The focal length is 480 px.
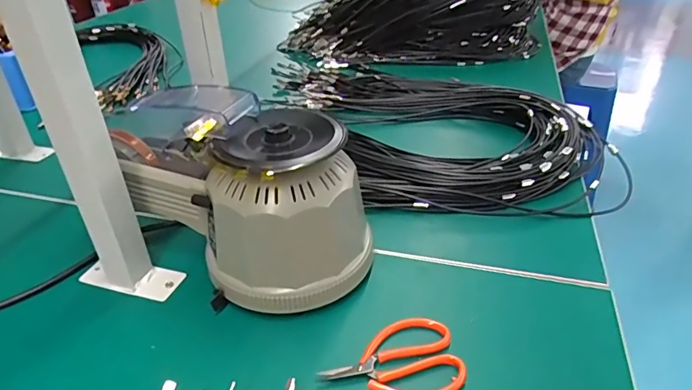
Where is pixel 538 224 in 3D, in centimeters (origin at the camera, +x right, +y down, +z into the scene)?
(22.1, 3.4, 53.5)

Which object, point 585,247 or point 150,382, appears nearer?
point 150,382

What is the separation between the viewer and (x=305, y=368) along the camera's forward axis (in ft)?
1.288

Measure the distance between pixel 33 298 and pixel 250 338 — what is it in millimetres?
227

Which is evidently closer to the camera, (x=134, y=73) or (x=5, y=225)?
(x=5, y=225)

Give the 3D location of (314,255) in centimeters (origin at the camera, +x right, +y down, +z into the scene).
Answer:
(-2.7, 5.2, 41.0)

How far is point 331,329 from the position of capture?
1.420 ft

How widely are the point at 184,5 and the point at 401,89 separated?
44.0cm

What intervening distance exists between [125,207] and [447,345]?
30.7 cm

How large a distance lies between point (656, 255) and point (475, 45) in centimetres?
123.8

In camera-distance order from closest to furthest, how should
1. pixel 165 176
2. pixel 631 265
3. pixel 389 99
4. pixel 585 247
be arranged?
1. pixel 165 176
2. pixel 585 247
3. pixel 389 99
4. pixel 631 265

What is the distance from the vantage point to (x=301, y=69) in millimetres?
972

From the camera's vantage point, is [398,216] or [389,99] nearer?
[398,216]

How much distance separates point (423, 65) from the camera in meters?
1.006

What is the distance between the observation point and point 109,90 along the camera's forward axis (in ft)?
2.921

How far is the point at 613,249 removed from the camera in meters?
1.744

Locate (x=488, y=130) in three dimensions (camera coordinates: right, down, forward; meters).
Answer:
(0.230, -0.104, 0.761)

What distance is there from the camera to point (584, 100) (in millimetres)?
1761

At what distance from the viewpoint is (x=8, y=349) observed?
41.7 centimetres

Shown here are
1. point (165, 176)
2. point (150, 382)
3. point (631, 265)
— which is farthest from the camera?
point (631, 265)

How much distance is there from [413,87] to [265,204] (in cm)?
54.3

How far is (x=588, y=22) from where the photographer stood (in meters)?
1.486

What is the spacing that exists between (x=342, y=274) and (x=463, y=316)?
0.383 ft
